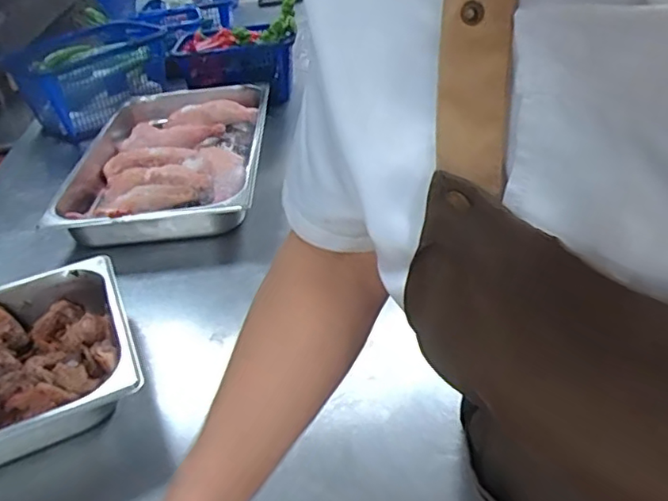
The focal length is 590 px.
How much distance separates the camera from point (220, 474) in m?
0.327

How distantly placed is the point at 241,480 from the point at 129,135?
0.902m

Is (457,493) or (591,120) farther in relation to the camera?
(457,493)

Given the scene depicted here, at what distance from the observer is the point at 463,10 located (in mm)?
235

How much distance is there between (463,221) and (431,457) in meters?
0.351

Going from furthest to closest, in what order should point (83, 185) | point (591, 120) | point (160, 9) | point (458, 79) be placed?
point (160, 9) > point (83, 185) > point (458, 79) > point (591, 120)

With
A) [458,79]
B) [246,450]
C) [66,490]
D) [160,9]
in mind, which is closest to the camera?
[458,79]

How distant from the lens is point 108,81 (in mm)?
1173

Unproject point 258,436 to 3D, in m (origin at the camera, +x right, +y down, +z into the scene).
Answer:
(-0.045, 0.110, 0.345)

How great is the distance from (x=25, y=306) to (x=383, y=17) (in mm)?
643

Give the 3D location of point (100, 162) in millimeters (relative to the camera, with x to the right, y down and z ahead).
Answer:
(-417, -157, 1023)

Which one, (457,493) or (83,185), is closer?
(457,493)

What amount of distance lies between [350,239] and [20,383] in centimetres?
44.8

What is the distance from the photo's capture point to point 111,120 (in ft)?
3.703

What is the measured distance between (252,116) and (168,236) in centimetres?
41.8

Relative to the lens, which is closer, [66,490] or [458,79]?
[458,79]

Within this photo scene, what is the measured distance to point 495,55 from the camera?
0.234 m

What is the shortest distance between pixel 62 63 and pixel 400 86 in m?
1.110

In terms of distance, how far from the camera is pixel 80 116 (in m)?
1.115

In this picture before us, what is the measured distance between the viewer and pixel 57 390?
1.923 ft

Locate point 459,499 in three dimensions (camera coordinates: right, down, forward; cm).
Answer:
(10.8, 21.5, 51.4)

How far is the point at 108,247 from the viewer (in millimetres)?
882

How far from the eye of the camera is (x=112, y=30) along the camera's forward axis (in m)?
1.309
